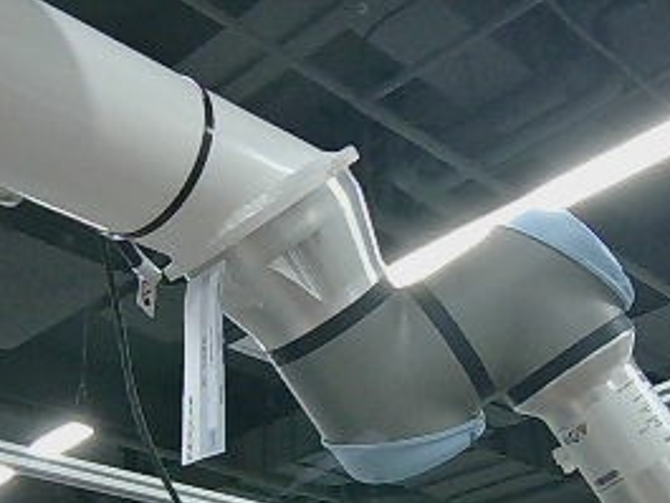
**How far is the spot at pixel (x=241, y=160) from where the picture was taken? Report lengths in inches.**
32.6 in, roughly.

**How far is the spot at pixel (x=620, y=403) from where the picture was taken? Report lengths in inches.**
33.6 in, roughly.

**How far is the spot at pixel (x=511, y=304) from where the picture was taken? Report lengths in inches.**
33.9 in, roughly.

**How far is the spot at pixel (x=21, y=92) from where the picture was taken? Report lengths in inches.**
28.5 in, roughly.

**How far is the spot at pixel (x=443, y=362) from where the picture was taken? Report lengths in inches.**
34.2 in, roughly.

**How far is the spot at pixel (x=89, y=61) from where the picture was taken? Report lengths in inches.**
29.9 in, roughly.

